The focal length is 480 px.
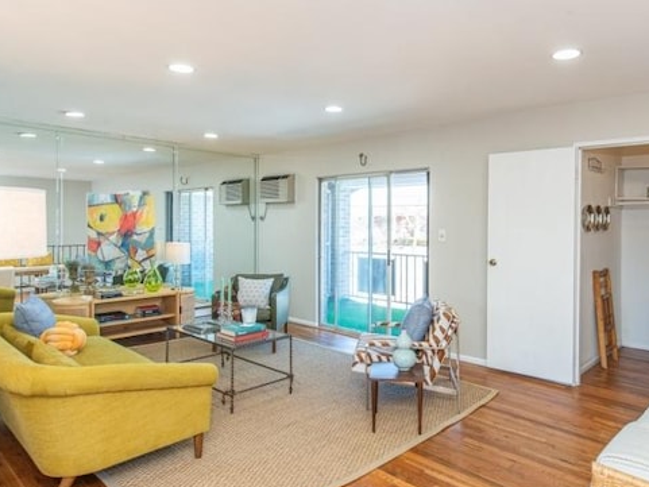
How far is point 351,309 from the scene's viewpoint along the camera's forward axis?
622cm

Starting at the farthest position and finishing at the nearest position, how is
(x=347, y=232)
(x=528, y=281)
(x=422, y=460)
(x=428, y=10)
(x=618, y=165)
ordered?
(x=347, y=232)
(x=618, y=165)
(x=528, y=281)
(x=422, y=460)
(x=428, y=10)

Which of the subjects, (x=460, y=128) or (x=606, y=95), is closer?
(x=606, y=95)

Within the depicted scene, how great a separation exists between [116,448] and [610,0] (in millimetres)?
3220

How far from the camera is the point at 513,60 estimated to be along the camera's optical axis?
2921 millimetres

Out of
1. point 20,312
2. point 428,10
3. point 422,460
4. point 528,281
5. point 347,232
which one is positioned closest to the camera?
point 428,10

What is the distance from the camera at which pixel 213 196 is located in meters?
7.07

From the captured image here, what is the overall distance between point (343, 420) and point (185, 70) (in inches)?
104

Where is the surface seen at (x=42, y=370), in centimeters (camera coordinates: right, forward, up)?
(-128, 230, -58)

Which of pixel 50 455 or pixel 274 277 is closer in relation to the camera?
pixel 50 455

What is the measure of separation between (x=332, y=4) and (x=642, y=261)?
4593 millimetres

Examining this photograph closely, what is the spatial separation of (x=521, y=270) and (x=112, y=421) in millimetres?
3391

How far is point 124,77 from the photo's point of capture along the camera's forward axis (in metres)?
3.53

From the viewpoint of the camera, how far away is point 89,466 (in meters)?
2.44

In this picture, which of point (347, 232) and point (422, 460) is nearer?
point (422, 460)

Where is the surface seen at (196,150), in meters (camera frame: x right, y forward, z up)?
(-1.69, 6.55, 1.24)

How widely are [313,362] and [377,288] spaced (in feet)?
4.75

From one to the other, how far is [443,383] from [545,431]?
39.6 inches

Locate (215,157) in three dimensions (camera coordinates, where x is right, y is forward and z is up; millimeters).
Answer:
(-1529, 6956, 1221)

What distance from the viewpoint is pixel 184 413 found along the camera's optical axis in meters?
2.77

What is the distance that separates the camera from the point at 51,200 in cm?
539

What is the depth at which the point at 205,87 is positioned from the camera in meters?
3.71

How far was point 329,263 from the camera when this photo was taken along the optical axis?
6.40 meters
